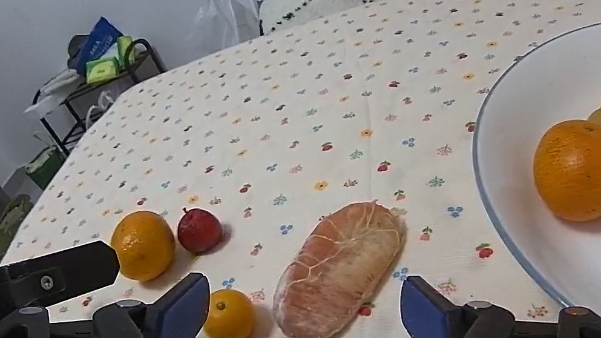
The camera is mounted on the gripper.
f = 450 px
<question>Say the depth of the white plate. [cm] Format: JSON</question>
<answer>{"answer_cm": 16.1}</answer>
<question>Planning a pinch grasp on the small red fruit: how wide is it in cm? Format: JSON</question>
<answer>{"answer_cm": 2.5}</answer>
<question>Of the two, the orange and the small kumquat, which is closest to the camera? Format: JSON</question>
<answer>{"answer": "small kumquat"}</answer>
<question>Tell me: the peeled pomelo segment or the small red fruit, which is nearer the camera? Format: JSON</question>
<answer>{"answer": "peeled pomelo segment"}</answer>
